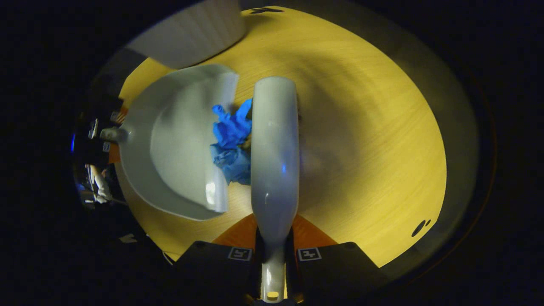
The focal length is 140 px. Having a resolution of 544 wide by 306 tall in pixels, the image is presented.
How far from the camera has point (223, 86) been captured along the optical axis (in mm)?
141

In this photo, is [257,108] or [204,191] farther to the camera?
[204,191]

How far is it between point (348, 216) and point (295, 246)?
3.95 inches

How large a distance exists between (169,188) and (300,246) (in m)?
0.200

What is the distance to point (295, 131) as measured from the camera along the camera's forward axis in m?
0.093

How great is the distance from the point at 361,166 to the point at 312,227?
0.093m

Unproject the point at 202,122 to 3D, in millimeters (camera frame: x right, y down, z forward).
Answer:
(-88, -48, 148)

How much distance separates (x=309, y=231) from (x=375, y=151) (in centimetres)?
12.6

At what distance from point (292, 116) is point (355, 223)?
0.559 feet

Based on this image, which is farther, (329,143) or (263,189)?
(329,143)

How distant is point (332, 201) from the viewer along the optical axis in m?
0.136

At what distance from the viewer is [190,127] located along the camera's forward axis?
0.492 ft

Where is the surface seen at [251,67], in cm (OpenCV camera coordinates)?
(-2.7, -13.0, 13.7)

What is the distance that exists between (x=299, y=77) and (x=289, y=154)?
0.113m

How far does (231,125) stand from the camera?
12.5 centimetres

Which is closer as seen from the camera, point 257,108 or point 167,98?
point 257,108

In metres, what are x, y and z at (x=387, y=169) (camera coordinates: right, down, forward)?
(0.148, 0.019, 0.127)

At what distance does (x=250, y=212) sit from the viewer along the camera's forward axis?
0.494 feet

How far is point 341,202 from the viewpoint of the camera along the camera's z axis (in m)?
0.135

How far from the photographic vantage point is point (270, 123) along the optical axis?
0.294ft

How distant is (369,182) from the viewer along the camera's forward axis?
130 millimetres
